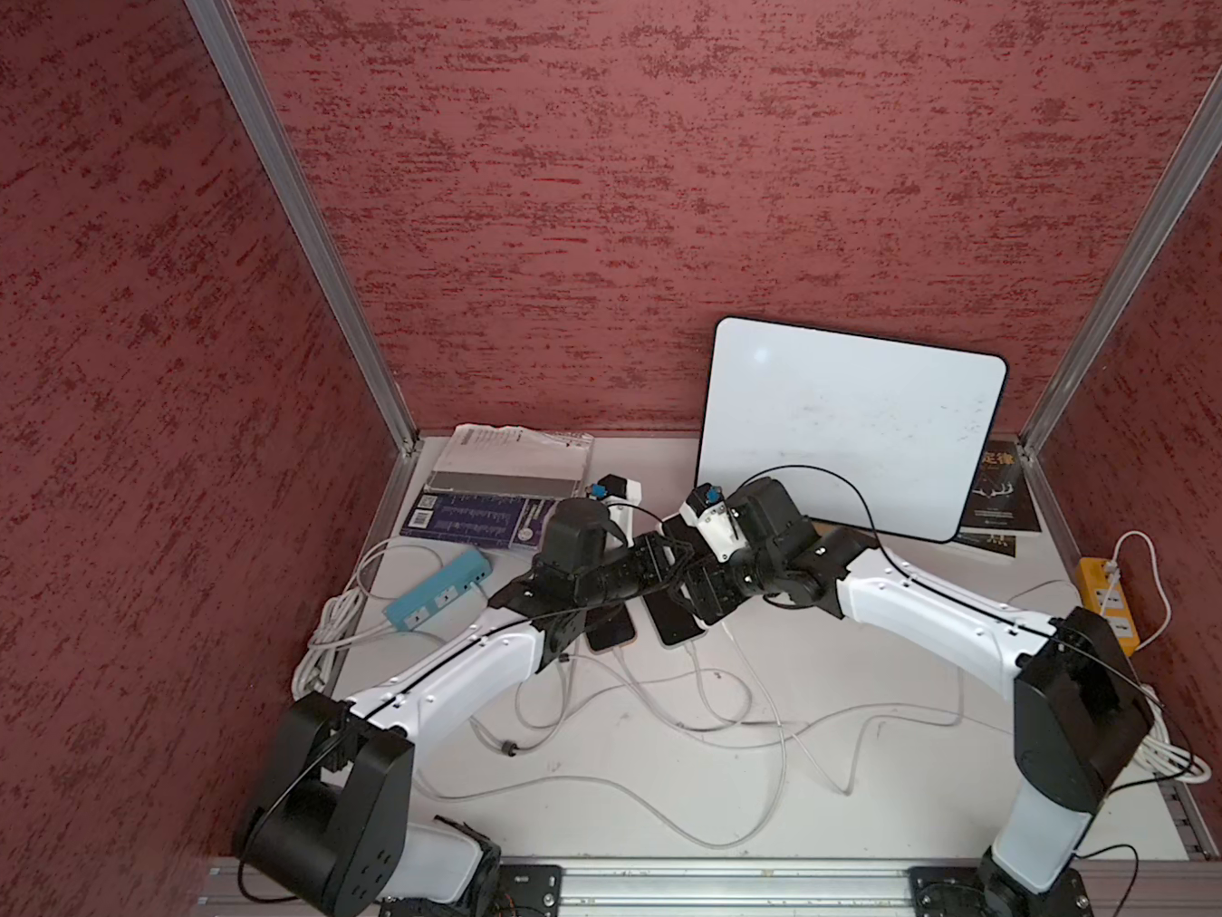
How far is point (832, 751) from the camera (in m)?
0.872
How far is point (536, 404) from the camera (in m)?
1.220
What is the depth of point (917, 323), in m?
1.081
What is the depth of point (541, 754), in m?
0.852
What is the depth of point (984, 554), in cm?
107.2
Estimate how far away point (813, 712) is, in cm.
89.4
